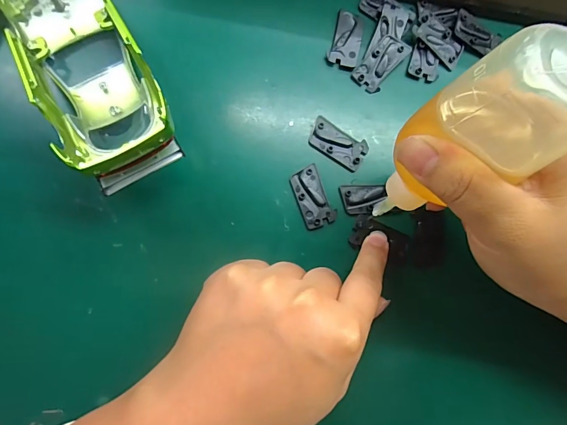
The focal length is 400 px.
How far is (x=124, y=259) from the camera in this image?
212mm

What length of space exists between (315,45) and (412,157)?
0.118 meters

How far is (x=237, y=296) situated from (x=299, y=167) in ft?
0.289

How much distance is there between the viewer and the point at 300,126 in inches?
8.94

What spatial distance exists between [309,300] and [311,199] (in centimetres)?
7.5

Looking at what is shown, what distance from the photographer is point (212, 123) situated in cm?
22.5

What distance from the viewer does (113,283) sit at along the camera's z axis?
0.690ft

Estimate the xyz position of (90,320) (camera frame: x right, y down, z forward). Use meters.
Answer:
(-0.100, 0.056, 0.207)

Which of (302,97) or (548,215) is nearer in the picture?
(548,215)

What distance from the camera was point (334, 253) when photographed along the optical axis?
221 mm

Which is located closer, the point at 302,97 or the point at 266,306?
the point at 266,306

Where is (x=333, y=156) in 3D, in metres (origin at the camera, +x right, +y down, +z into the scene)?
(0.028, -0.032, 0.226)

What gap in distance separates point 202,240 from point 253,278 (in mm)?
60

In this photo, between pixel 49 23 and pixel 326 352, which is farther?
pixel 49 23

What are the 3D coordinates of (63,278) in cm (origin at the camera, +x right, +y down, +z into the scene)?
(-11.7, 3.5, 21.1)

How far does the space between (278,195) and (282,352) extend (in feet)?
0.304

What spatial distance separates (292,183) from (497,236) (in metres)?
0.109

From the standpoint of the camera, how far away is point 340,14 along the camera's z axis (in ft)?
0.770

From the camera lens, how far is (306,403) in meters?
0.155

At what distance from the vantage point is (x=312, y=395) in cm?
15.5

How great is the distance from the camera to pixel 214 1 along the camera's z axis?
0.773 ft
